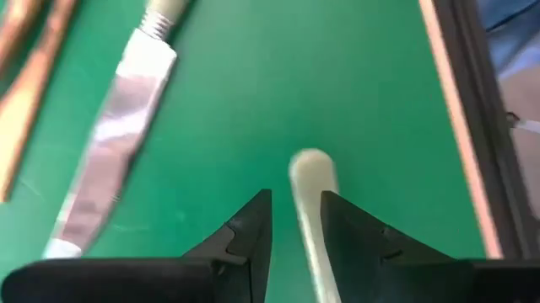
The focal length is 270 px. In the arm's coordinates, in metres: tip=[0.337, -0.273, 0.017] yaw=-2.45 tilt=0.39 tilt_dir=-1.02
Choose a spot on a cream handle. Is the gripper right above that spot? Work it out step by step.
Cream handle: pixel (311, 182)
Spot straight below the gripper: (291, 195)
Offset right in the image ~ 0.009 m
Offset up in the image ~ 0.007 m
Image right, in the arm's axes = (cos(yaw), sin(yaw)) = (cos(-2.45), sin(-2.45)) = (-0.770, -0.638)
Image up, in the arm's axes = (-sin(yaw), cos(yaw)) = (0.638, -0.770)
Move = offset right * image right + offset up * image up = 0.009 * (-0.770, -0.638) + 0.007 * (0.638, -0.770) = (-0.002, -0.011) m
New position = tip + move = (0.337, -0.273) + (-0.002, -0.011) = (0.335, -0.284) m
Distance to move = sqrt((-0.002)**2 + (-0.011)**2) = 0.011 m
Lined up (within 0.02 m)? 0.011 < 0.02, so yes
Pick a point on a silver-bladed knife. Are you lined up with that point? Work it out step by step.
Silver-bladed knife: pixel (110, 151)
Spot straight below the gripper: (291, 195)
Offset right in the image ~ -0.084 m
Offset up in the image ~ 0.021 m
Image right, in the arm's axes = (cos(yaw), sin(yaw)) = (cos(-2.45), sin(-2.45)) = (-0.770, -0.638)
Image up, in the arm's axes = (-sin(yaw), cos(yaw)) = (0.638, -0.770)
Move = offset right * image right + offset up * image up = -0.084 * (-0.770, -0.638) + 0.021 * (0.638, -0.770) = (0.078, 0.037) m
New position = tip + move = (0.337, -0.273) + (0.078, 0.037) = (0.415, -0.236) m
Distance to move = sqrt(0.078**2 + 0.037**2) = 0.086 m
Lined up (within 0.02 m)? 0.086 >= 0.02, so no
